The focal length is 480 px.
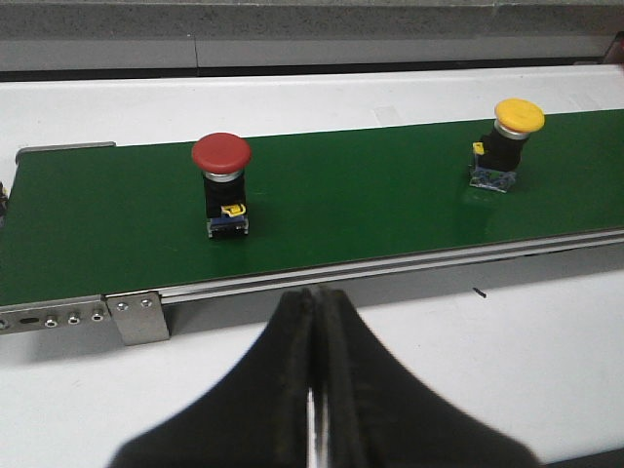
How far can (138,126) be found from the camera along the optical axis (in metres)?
0.535

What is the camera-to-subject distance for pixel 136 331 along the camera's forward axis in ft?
1.168

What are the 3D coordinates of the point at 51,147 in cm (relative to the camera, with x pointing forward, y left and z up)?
(40.4, 21.9, 5.4)

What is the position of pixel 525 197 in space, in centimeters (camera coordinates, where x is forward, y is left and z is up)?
(41.6, -18.4, 1.3)

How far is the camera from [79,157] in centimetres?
40.2

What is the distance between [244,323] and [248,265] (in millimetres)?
70

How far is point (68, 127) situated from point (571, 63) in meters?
0.683

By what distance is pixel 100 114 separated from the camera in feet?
1.774

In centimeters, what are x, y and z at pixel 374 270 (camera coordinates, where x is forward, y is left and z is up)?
(36.6, -4.8, -4.5)

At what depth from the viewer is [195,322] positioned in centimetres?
38.8

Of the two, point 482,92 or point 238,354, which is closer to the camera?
point 238,354

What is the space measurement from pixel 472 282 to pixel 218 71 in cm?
40.0

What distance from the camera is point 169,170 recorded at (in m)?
0.401

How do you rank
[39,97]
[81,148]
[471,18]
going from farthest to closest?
[471,18] → [39,97] → [81,148]

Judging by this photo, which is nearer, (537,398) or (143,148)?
(537,398)

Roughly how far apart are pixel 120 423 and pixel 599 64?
77.1 centimetres

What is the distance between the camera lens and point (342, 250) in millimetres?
361

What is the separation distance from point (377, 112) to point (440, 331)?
0.294 meters

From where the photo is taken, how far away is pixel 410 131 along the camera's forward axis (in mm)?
463

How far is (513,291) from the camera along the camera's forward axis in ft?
1.426

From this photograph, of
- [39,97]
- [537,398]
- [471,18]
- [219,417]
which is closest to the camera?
[219,417]

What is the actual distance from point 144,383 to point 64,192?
0.522 ft

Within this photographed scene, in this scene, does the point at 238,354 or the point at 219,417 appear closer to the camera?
the point at 219,417
